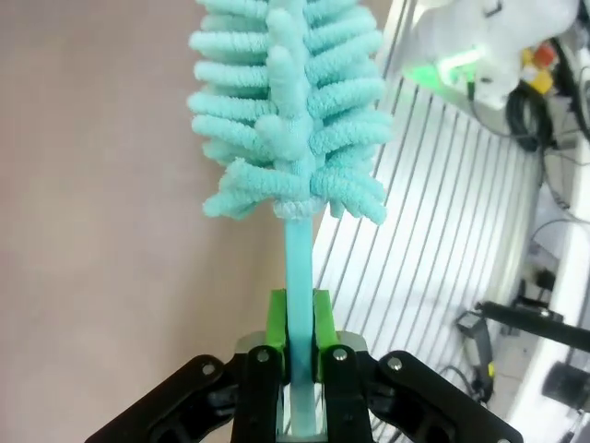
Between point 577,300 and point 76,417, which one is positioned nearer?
point 76,417

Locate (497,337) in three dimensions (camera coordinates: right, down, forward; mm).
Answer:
(389, 213, 540)

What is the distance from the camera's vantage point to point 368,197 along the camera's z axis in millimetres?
117

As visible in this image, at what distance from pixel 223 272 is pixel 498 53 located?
18.75 inches

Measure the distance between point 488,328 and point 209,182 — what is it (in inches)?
21.45

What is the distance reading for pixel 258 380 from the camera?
0.319 ft

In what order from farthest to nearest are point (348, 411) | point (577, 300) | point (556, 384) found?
point (577, 300) > point (556, 384) > point (348, 411)

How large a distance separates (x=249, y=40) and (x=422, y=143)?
1.463 ft

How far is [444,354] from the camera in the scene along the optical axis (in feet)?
1.71

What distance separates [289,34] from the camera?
96 mm

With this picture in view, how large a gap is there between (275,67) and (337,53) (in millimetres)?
25

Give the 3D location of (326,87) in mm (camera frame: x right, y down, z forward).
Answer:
(11, -48, 108)

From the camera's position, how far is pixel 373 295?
473 millimetres

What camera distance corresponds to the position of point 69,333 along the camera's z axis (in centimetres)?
22.6

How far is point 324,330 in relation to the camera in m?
0.12

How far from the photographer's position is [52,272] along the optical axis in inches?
8.67

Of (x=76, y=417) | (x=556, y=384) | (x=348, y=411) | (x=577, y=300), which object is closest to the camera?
(x=348, y=411)

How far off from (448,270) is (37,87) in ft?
1.96

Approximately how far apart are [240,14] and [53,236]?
22.7 cm

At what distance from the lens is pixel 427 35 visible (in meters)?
0.45

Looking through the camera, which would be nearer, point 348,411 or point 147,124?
point 348,411

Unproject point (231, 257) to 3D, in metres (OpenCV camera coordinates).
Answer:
(-0.051, 0.025, 0.265)

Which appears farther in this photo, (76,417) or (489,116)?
(489,116)
